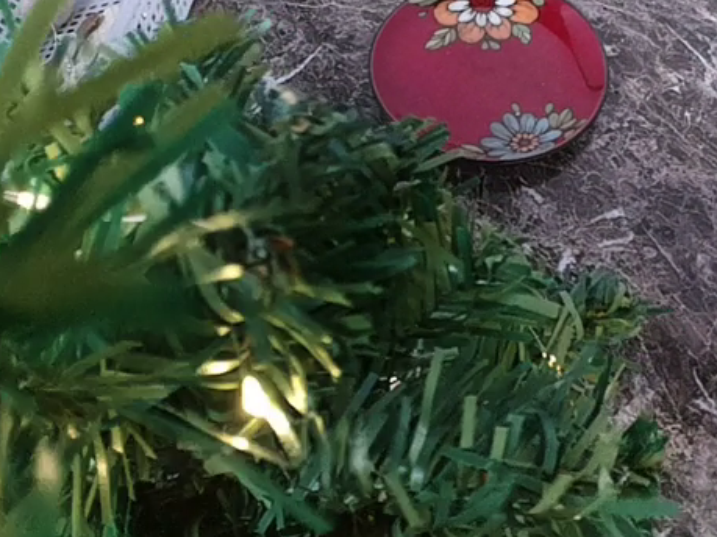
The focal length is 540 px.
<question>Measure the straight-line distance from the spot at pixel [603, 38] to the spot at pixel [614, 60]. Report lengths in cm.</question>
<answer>About 2.1 cm apart.</answer>
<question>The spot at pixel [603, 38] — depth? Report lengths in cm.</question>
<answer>33.2 cm from the camera.</answer>
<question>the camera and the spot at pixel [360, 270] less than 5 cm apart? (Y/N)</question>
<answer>N</answer>
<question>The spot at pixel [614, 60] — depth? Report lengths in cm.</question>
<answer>I'd say 32.5 cm.</answer>
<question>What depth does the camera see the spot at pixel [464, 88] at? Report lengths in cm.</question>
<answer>The camera is 33.2 cm from the spot at pixel [464, 88].</answer>
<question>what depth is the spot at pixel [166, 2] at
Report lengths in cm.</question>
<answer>Looks like 32.4 cm.</answer>
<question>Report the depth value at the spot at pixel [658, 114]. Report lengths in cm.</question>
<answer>The camera is 30.8 cm from the spot at pixel [658, 114].</answer>
